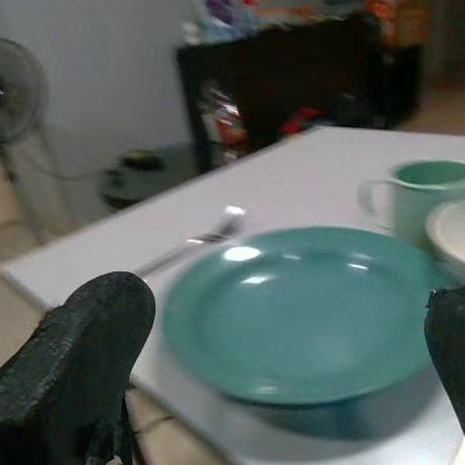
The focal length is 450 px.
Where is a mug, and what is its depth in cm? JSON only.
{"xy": [414, 190], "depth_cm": 39.3}
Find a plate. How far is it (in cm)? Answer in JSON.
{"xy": [304, 316], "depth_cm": 35.8}
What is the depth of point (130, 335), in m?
0.087
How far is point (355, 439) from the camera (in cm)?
26.8
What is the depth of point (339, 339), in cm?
32.9
